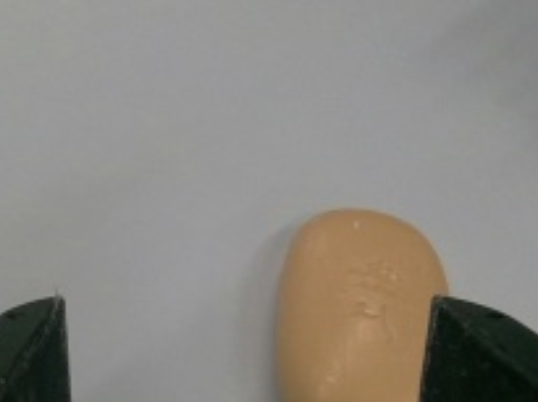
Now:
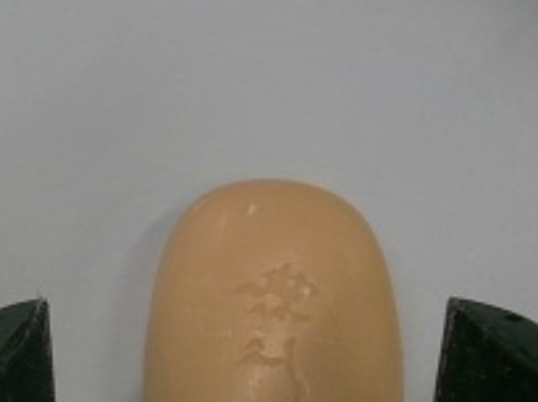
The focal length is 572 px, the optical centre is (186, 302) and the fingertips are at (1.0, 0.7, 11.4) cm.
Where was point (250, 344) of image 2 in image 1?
[357, 305]
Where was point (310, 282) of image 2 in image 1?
[397, 272]
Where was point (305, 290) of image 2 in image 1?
[393, 277]
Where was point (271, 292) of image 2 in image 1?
[371, 276]
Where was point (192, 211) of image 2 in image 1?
[312, 222]
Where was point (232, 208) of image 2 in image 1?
[341, 223]
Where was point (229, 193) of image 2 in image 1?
[338, 214]
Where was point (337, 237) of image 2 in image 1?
[414, 247]
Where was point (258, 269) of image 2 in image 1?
[361, 261]
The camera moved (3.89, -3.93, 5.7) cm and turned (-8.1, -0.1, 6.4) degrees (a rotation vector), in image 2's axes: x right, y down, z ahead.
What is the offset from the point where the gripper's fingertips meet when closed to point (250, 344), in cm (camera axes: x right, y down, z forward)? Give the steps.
Match in image 1: (357, 305)
Lens distortion: small
With the camera's turn undone = (357, 305) rotated by (8.1, 0.1, -6.4) degrees = (355, 204)
Shift in y = 204 - 344 = -140 px
Pixels from centre = 204 - 302 = -98 px
Depth = (focal length * move down - pixels from centre * move ahead) / shift = (572 * (-3.93) - (-98) * 5.7) / (-140) = (-2247.96 - (-558.6)) / (-140) = -1689.36 / (-140) = 12.1 cm
Right of the camera = (x - centre x) * depth / focal length = (250 - 186) * 12.1 / 572 = 1.4 cm
Down from the camera = (y - centre y) * depth / focal length = (344 - 302) * 12.1 / 572 = 0.9 cm
From the fingertips = (right, down, depth) - fingertips = (1.4, 0.9, 12.1) - (1.0, 0.7, 11.4) = (0.4, 0.2, 0.7) cm
Would the fingertips close on that exact spot? maybe
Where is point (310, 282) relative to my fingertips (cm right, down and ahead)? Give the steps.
Match in image 1: (397, 272)
Lens distortion: small
With the camera's turn undone = (397, 272) rotated by (8.1, 0.1, -6.4) degrees = (393, 166)
Shift in y = 166 - 282 = -116 px
Pixels from centre = 166 - 302 = -136 px
Depth = (focal length * move down - pixels from centre * move ahead) / shift = (572 * (-3.93) - (-136) * 5.7) / (-116) = (-2247.96 - (-775.2)) / (-116) = -1472.76 / (-116) = 12.7 cm
Right of the camera = (x - centre x) * depth / focal length = (310 - 186) * 12.7 / 572 = 2.8 cm
Down from the camera = (y - centre y) * depth / focal length = (282 - 302) * 12.7 / 572 = -0.4 cm
From the fingertips = (right, down, depth) - fingertips = (2.8, -0.4, 12.7) - (1.0, 0.7, 11.4) = (1.8, -1.1, 1.3) cm
Would the fingertips close on that exact spot? no
